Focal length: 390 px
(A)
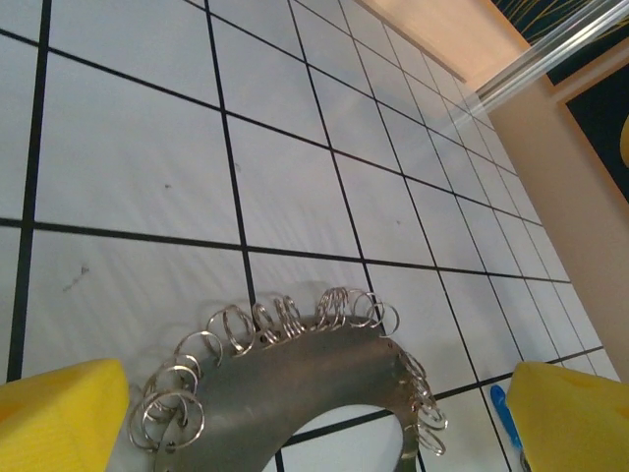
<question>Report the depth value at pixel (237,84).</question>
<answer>Approximately 11.0 inches.</answer>
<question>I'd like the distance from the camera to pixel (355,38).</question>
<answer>Approximately 18.5 inches.</answer>
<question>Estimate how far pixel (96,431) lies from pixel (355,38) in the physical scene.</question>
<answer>Approximately 19.3 inches.</answer>
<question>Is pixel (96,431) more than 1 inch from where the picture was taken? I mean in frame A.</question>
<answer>Yes.</answer>
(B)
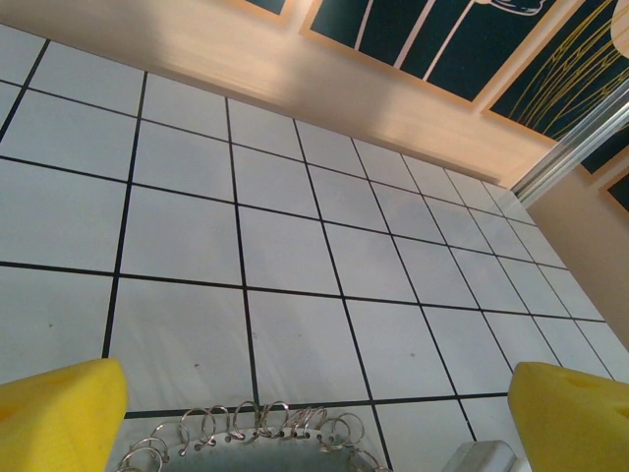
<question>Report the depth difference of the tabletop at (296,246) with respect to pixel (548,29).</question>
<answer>Approximately -6.9 inches.</answer>
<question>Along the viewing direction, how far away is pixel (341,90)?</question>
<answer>Approximately 22.7 inches.</answer>
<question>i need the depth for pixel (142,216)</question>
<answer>Approximately 13.0 inches.</answer>
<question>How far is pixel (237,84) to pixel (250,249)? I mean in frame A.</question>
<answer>Approximately 5.2 inches.</answer>
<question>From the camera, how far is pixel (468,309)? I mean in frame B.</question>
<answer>Approximately 18.1 inches.</answer>
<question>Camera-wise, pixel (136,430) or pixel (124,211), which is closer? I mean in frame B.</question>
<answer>Pixel (136,430).</answer>
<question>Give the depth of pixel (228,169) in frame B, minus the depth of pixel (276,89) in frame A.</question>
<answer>4.5 inches.</answer>
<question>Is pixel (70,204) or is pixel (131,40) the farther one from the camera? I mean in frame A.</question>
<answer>Pixel (131,40).</answer>
